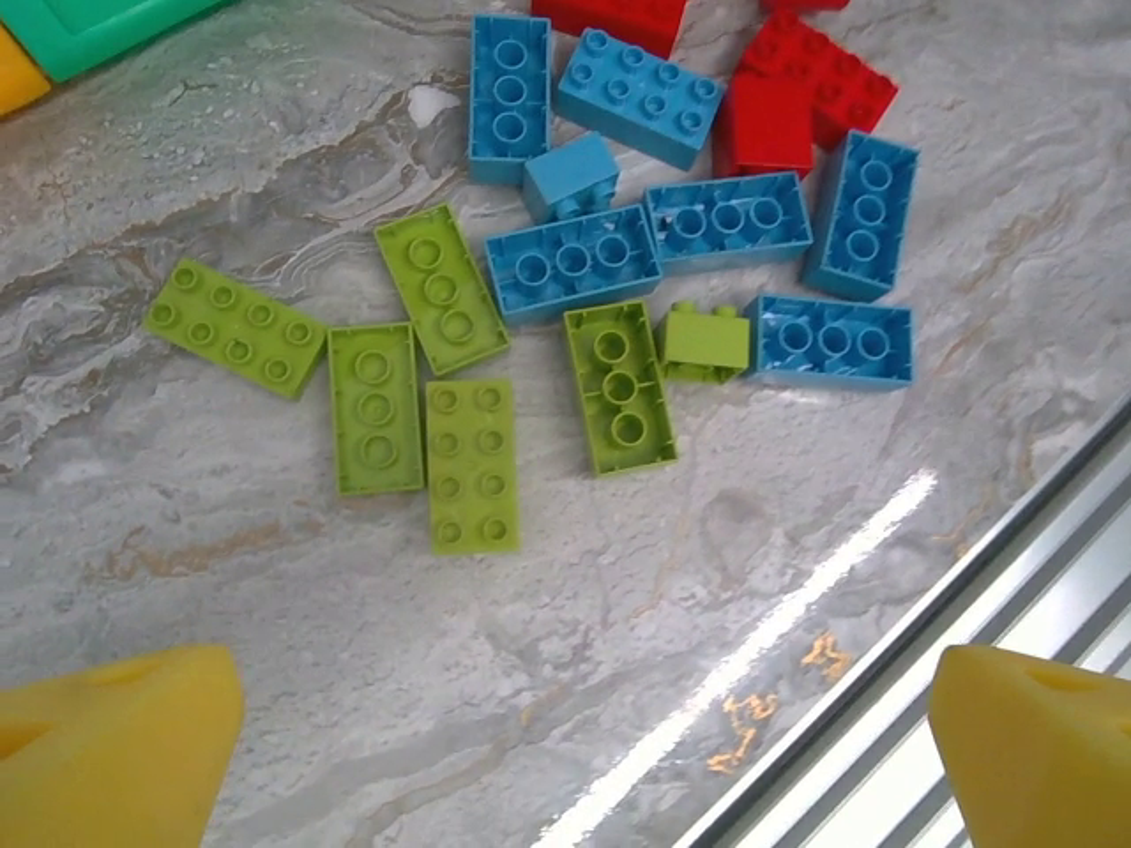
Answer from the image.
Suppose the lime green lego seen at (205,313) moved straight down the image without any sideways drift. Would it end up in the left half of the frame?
Yes
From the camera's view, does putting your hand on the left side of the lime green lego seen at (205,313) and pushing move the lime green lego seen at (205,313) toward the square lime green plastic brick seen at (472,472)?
Yes
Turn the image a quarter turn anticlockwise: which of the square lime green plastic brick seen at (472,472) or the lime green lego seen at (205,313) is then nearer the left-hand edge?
The lime green lego
